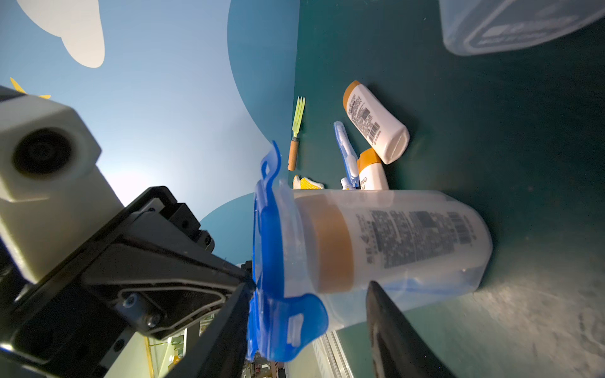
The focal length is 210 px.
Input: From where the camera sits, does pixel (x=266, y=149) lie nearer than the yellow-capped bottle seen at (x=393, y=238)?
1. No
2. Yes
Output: 1
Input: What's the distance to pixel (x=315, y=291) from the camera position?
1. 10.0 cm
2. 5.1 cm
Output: 1
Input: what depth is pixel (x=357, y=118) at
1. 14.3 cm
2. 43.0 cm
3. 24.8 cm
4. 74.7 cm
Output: 3
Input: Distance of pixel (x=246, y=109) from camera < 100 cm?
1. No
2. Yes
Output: 2
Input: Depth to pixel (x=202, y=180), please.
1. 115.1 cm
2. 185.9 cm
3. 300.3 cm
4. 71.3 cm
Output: 4
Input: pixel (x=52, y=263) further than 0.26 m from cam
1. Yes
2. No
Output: 2
